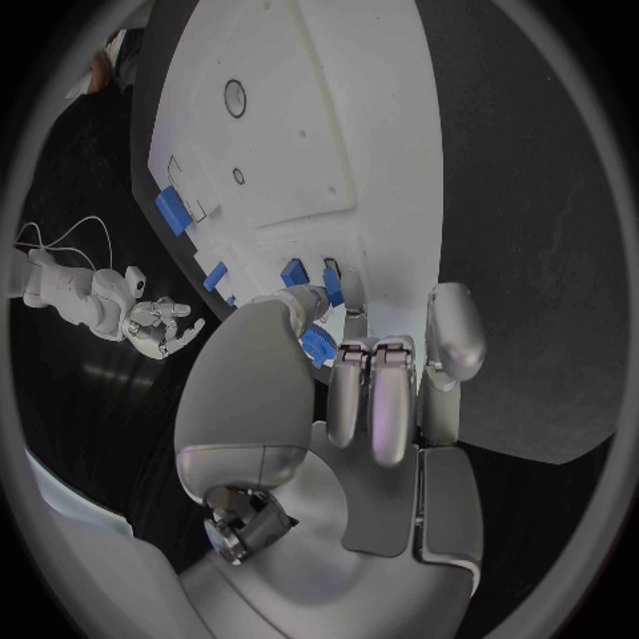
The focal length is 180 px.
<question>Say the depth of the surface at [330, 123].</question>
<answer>around 6.8 cm</answer>
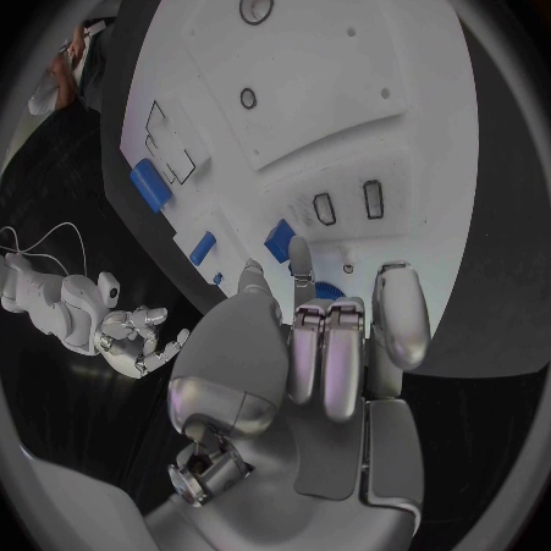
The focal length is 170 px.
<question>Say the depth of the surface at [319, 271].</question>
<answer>around 17.3 cm</answer>
